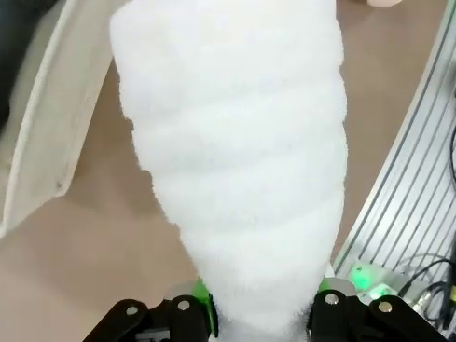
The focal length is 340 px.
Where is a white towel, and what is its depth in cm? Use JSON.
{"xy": [228, 50], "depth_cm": 7.6}
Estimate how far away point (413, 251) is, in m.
0.598
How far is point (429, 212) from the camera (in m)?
0.588
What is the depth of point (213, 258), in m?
0.101
